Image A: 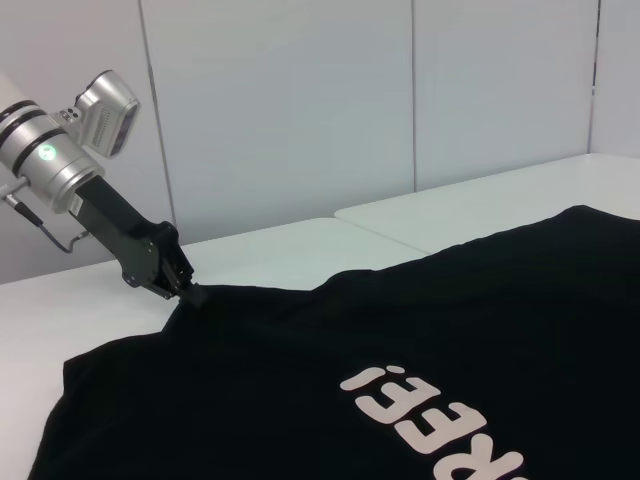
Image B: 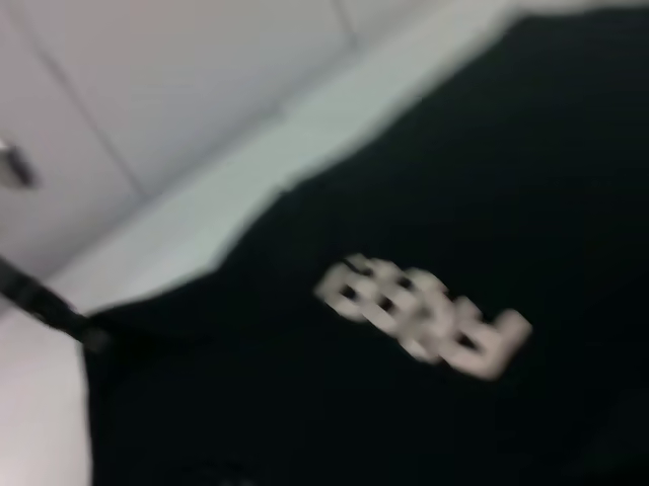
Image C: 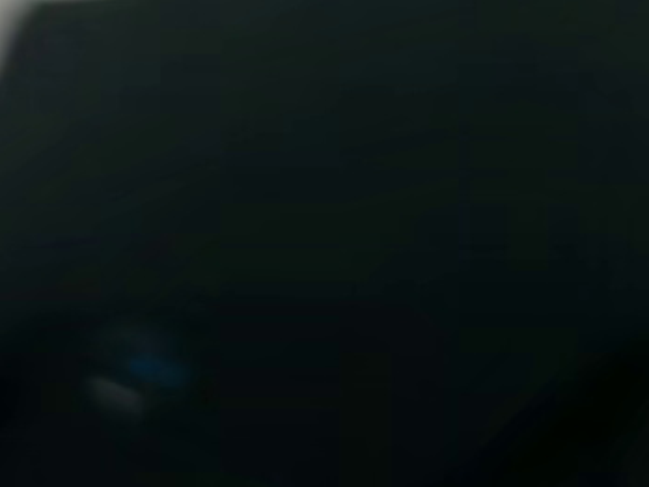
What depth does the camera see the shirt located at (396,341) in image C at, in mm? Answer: Approximately 378 mm.
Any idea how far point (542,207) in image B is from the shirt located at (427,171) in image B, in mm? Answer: Approximately 122 mm.
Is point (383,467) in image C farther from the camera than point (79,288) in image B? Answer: Nope.
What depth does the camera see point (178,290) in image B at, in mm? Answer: Approximately 543 mm.
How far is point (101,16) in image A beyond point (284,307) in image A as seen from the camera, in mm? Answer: Approximately 167 mm.
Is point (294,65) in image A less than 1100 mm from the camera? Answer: Yep.
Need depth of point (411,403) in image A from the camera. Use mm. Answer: Approximately 406 mm.
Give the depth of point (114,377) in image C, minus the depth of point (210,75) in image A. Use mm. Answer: -364 mm.
